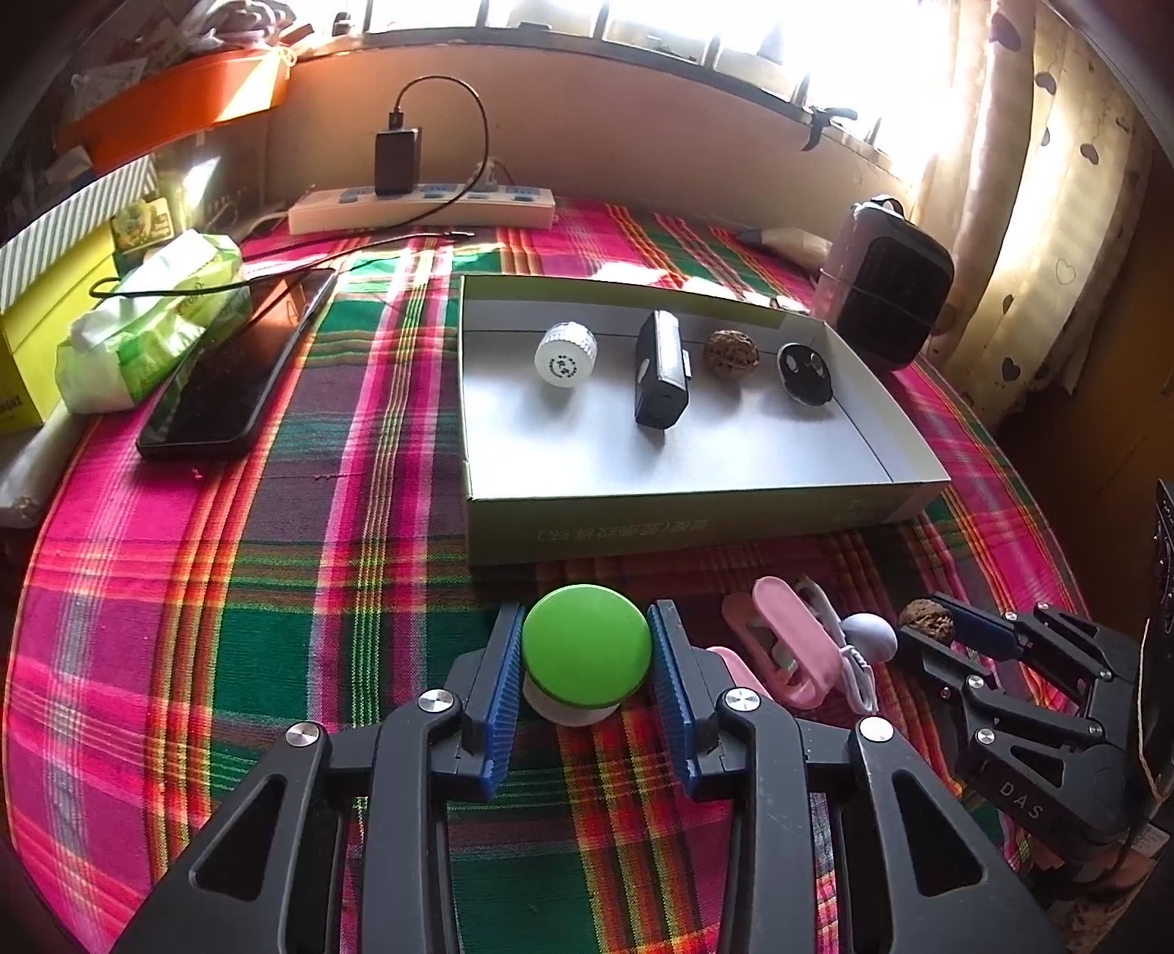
From this view, does the white cap near (563, 355) appear wider than 1 cm? Return a boolean.
Answer: true
For a robot that picked up the walnut, which way would it carry it to reach the power strip, left or right in the frame?
Answer: left
quick one: does the power strip move right or left to get to the phone?
Answer: left
To get to the white cap near (563, 355), must the phone move right or left in the picture?
Answer: right
Direction check: does moving the phone to the green cap near (587, 643) mean going left or right in the image?
Answer: right
In the image, should the white cap near (563, 355) move up or down to reach the green cap near (587, 643)?
Answer: down
The green cap near (587, 643) is the goal: which vertical direction on screen gets the black disc there?
Answer: down
With respect to the phone, is the black disc on the right or the left as seen in the photo?
Answer: right
